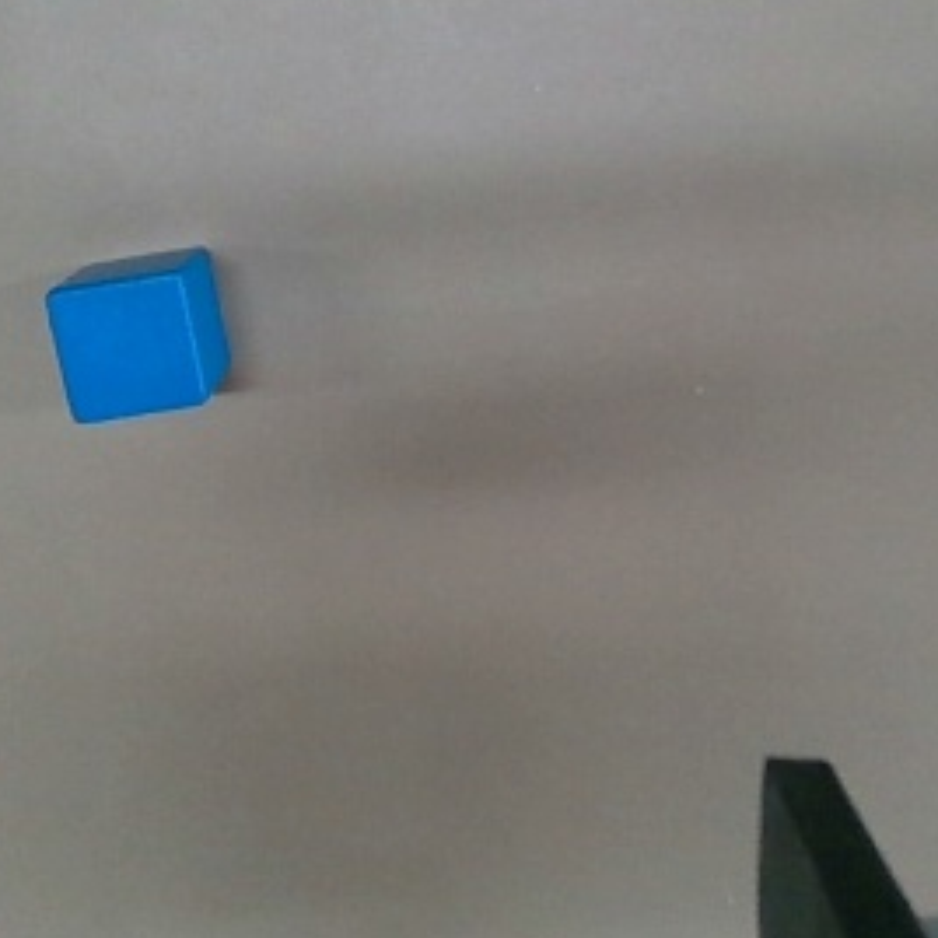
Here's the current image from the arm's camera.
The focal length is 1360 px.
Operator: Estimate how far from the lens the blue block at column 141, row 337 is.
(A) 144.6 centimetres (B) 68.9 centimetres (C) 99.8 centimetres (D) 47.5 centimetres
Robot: (D)
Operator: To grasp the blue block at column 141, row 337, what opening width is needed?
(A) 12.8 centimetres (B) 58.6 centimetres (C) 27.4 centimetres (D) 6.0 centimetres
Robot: (D)
